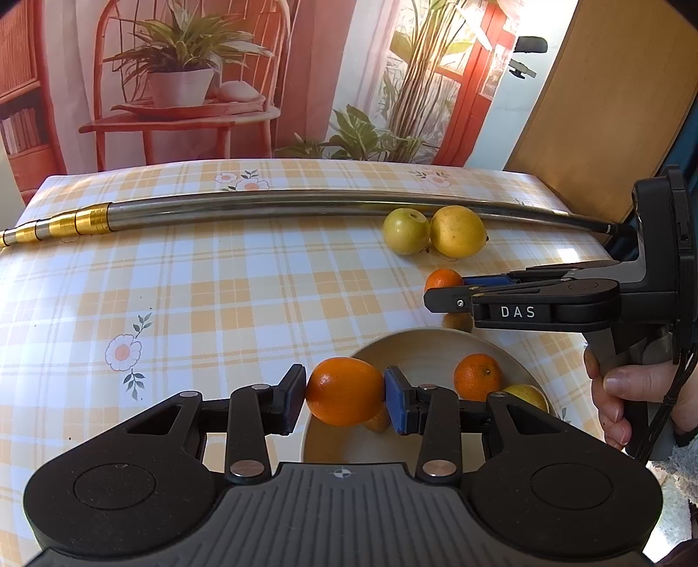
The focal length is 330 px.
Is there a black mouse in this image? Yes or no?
No
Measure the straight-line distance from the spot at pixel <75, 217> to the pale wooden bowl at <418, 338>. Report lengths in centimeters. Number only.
33.0
